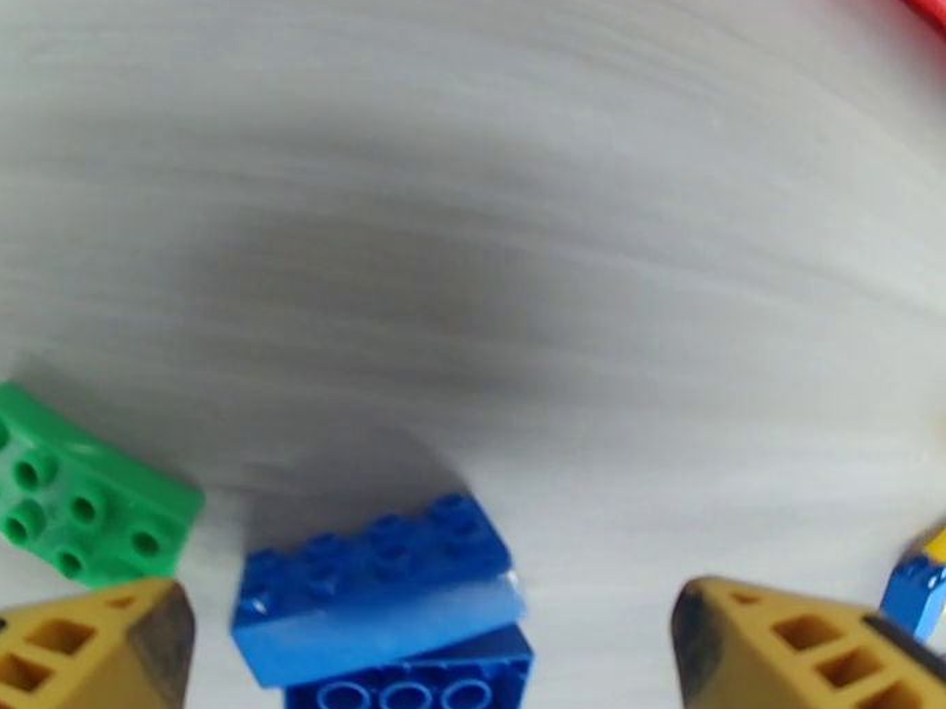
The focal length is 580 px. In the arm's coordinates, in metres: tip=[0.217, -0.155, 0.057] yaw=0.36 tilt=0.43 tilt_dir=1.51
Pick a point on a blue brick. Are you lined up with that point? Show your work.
Blue brick: at (403, 588)
Where the gripper would land: (408, 566)
Error right in the picture ≈ -0.001 m
Error up in the picture ≈ -0.004 m
Picture right, in the arm's axes = (cos(yaw), sin(yaw)) = (cos(0.36), sin(0.36)) = (0.936, 0.352)
Picture up, in the arm's axes = (-sin(yaw), cos(yaw)) = (-0.352, 0.936)
Move = error right × picture right + error up × picture up = -0.001 × (0.936, 0.352) + (-0.004) × (-0.352, 0.936) = (0.000, -0.004) m
Target = tip + move = (0.217, -0.155) + (0.000, -0.004) = (0.217, -0.159) m
Length of the move = √(0.000² + (-0.004)²) = 0.004 m
Lined up (within 0.02 m)? 0.004 < 0.02, so yes
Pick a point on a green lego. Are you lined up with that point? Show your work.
Green lego: at (101, 515)
Where the gripper would land: (408, 566)
Error right in the picture ≈ -0.068 m
Error up in the picture ≈ 0.007 m
Picture right, in the arm's axes = (cos(yaw), sin(yaw)) = (cos(0.36), sin(0.36)) = (0.936, 0.352)
Picture up, in the arm's axes = (-sin(yaw), cos(yaw)) = (-0.352, 0.936)
Move = error right × picture right + error up × picture up = -0.068 × (0.936, 0.352) + 0.007 × (-0.352, 0.936) = (-0.066, -0.017) m
Target = tip + move = (0.217, -0.155) + (-0.066, -0.017) = (0.151, -0.172) m
Length of the move = √((-0.066)² + (-0.017)²) = 0.068 m
Lined up (within 0.02 m)? 0.068 ≥ 0.02, so no
